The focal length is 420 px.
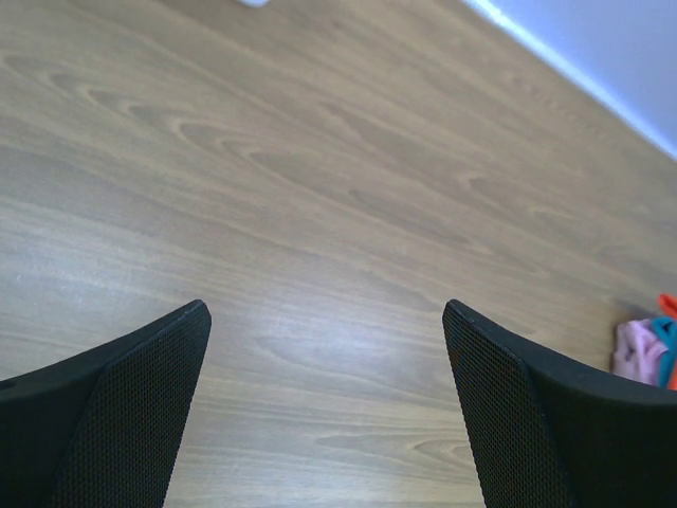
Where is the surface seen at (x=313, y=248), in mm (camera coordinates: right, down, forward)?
(-24, -9, 355)

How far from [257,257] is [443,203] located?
0.695 ft

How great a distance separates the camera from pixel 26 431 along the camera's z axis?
0.065 m

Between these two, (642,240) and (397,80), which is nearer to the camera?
(397,80)

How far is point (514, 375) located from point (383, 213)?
0.315m

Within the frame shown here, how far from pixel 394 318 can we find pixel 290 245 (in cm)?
11.8

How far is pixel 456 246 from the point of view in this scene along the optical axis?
0.434 metres

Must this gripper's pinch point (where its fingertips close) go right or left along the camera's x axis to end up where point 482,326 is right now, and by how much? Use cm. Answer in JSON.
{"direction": "right", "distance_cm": 4.6}

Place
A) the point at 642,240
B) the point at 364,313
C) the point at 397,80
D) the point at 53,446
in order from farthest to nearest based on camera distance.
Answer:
the point at 642,240 > the point at 397,80 > the point at 364,313 > the point at 53,446

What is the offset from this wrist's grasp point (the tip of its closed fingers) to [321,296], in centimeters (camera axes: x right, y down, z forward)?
(-1.1, 1.3, 20.2)

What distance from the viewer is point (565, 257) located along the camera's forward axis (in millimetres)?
521

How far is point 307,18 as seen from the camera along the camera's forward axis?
0.393 meters

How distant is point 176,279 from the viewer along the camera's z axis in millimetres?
299

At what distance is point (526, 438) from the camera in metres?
0.084

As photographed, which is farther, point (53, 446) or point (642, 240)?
point (642, 240)

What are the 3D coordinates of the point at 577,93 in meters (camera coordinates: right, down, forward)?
(0.345, -0.242, 0.600)

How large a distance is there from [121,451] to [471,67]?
20.85 inches

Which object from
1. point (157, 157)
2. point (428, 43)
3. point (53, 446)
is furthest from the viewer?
point (428, 43)

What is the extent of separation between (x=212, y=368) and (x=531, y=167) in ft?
1.454

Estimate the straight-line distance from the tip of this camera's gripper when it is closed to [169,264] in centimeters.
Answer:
19.1

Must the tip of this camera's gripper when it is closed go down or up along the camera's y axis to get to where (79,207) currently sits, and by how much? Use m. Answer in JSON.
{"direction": "up", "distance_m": 0.053}

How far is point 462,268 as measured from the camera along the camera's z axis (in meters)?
0.433

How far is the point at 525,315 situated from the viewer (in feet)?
1.534

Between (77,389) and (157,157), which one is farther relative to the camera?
(157,157)

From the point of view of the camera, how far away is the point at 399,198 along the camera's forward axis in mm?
409

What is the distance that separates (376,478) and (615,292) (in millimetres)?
429

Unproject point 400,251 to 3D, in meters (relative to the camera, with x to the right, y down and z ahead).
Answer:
(0.057, -0.007, 0.398)
